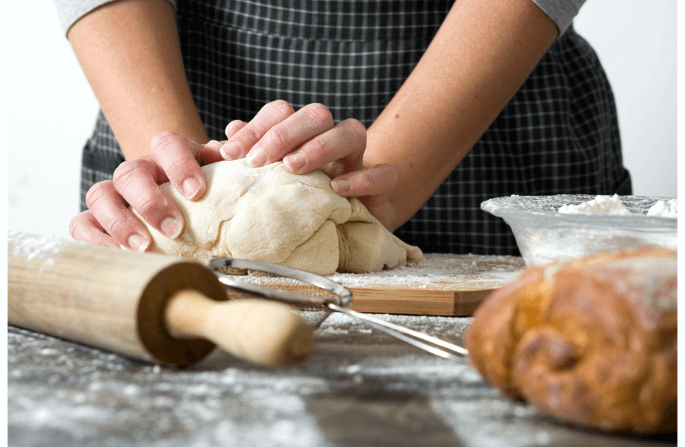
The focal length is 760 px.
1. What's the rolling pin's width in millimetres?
58 mm
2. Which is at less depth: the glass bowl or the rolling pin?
the rolling pin
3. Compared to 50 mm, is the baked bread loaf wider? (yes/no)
yes
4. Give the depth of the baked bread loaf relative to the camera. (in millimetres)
349 mm
